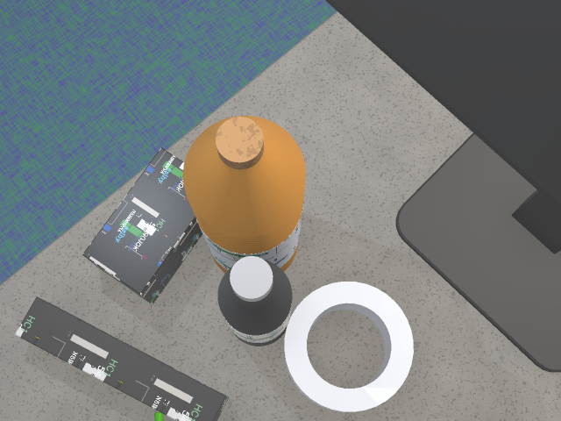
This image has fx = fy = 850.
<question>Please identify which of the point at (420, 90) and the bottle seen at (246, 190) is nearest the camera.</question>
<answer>bottle seen at (246, 190)</answer>
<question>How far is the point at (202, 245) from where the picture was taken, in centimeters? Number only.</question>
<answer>83.5</answer>
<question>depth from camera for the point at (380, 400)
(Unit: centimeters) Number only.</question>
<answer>75.4</answer>
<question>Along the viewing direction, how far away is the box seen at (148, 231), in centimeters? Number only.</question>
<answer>76.2</answer>
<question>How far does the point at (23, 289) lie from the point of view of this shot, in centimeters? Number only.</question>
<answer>82.5</answer>
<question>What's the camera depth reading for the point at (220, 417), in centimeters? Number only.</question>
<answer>79.7</answer>
